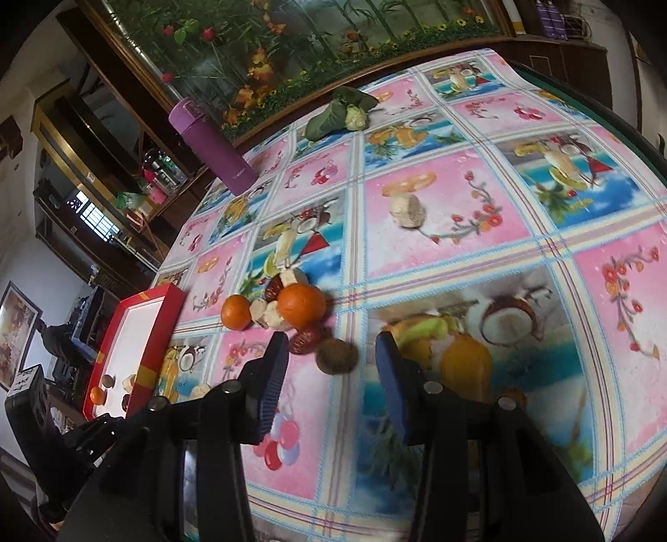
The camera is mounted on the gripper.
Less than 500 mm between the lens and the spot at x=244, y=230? Yes
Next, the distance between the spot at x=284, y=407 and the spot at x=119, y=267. Close to 3919 mm.
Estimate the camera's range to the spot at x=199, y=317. Depth: 265 mm.
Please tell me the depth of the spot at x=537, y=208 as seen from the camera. Estimated at 131 mm.
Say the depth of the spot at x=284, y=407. Its depth is about 146 mm.
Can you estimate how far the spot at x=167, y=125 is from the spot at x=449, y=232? Close to 1786 mm.
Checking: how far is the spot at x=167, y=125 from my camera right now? Looks like 1188 mm.
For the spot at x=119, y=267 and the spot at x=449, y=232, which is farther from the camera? The spot at x=119, y=267 is more distant.
